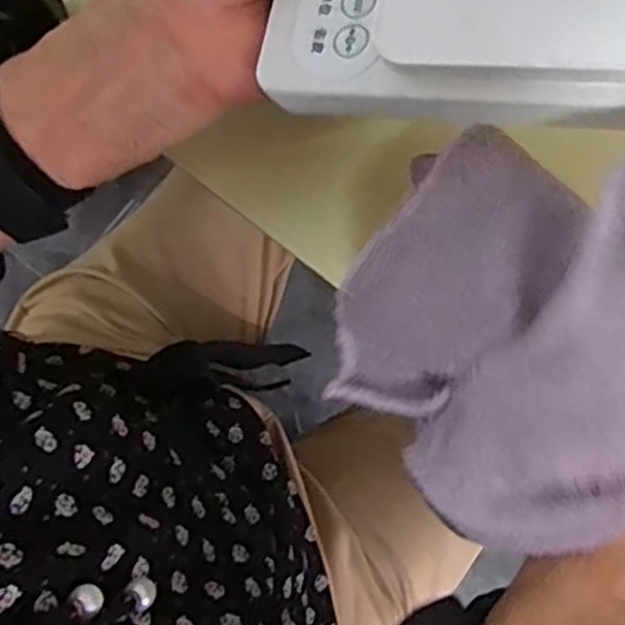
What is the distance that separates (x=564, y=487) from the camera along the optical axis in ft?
0.64

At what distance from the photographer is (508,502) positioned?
0.681ft

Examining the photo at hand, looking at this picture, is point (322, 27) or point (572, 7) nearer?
point (572, 7)

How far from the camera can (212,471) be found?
40.9 centimetres

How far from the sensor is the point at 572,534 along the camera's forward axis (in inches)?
8.19

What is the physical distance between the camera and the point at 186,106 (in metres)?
0.27

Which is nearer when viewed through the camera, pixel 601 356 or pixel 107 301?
pixel 601 356

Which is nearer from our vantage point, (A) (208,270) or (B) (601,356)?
(B) (601,356)

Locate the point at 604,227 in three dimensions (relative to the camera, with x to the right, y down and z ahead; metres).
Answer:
(0.067, -0.019, 0.160)

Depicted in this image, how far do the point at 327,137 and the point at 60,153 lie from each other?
0.10 metres

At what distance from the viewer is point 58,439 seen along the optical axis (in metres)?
0.28

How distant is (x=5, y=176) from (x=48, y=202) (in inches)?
0.74

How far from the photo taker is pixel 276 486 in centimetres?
44.7

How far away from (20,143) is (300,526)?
283 mm

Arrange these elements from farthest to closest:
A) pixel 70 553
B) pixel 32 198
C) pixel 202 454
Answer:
1. pixel 202 454
2. pixel 32 198
3. pixel 70 553

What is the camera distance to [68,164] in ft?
0.95

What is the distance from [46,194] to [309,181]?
0.10 m

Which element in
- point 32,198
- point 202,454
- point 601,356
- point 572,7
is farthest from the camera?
point 202,454

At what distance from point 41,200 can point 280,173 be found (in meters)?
0.09

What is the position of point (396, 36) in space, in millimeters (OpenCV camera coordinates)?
(25, -84, 215)

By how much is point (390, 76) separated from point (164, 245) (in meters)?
0.41

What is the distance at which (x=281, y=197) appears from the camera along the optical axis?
1.028ft

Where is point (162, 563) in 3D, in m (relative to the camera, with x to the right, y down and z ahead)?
(-0.056, 0.096, 0.310)
